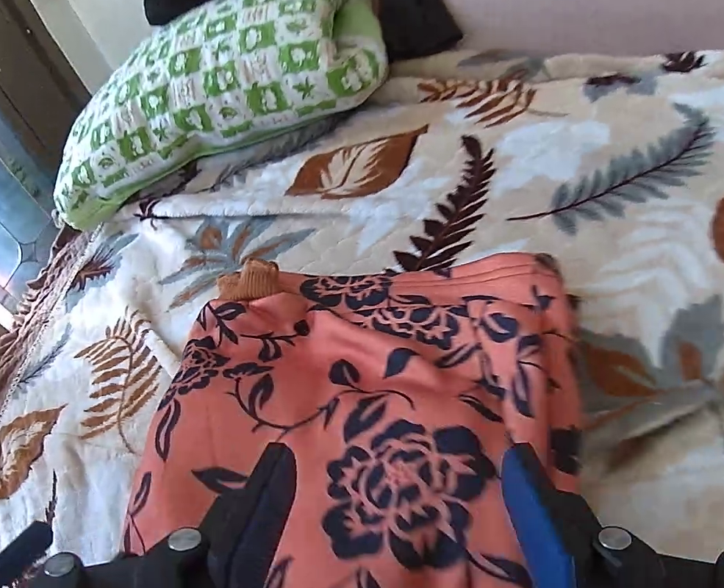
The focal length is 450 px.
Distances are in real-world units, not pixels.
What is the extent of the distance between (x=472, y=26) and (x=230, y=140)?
1.057 feet

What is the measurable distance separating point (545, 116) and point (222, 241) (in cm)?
35.4

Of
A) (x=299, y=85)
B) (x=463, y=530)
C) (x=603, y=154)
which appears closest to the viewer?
(x=463, y=530)

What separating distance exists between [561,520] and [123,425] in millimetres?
356

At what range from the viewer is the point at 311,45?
0.431 meters

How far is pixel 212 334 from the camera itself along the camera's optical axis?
0.962ft

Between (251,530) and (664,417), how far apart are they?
215 mm

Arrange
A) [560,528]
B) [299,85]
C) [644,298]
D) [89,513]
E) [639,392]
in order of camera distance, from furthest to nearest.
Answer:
1. [299,85]
2. [89,513]
3. [644,298]
4. [639,392]
5. [560,528]

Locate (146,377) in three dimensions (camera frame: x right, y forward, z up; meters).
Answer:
(-0.191, 0.361, -0.070)

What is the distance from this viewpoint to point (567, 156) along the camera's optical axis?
35.7 cm

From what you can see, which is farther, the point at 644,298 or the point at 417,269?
the point at 417,269

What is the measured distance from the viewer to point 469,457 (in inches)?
6.77

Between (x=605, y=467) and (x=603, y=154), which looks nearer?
(x=605, y=467)

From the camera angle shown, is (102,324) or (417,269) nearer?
(417,269)

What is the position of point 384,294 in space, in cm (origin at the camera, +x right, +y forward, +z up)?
(1.5, 29.9, 0.0)

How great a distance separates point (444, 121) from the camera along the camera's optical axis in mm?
462

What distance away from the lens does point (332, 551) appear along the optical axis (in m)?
0.166

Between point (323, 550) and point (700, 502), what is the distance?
0.617 feet

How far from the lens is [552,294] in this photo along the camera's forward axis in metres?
0.242

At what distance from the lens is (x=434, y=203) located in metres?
0.373

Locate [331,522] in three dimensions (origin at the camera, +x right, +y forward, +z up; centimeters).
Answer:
(-1.5, 17.8, -9.9)

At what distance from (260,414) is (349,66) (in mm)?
385

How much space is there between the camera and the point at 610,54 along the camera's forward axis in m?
0.422
